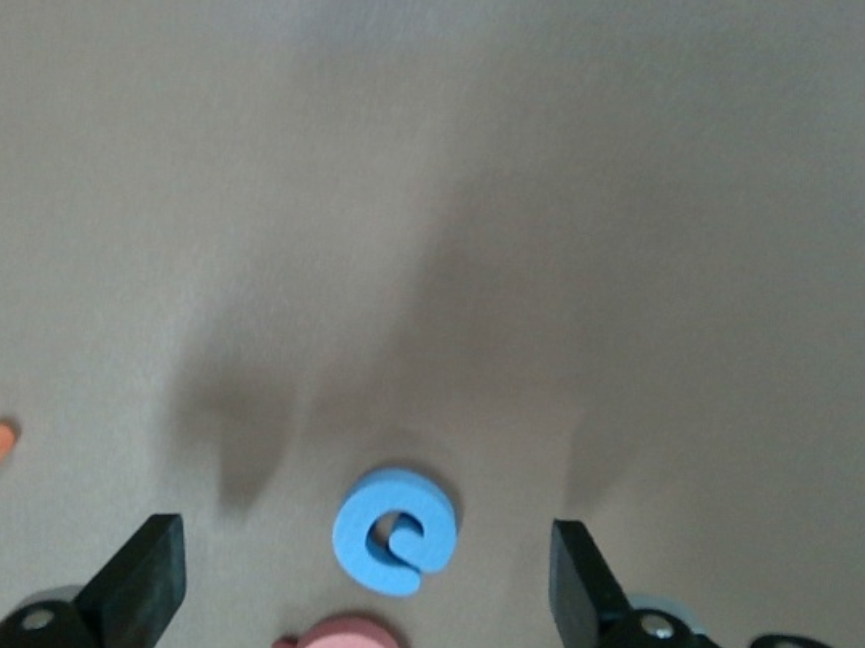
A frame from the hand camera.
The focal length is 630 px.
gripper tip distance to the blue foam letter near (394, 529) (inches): 0.4
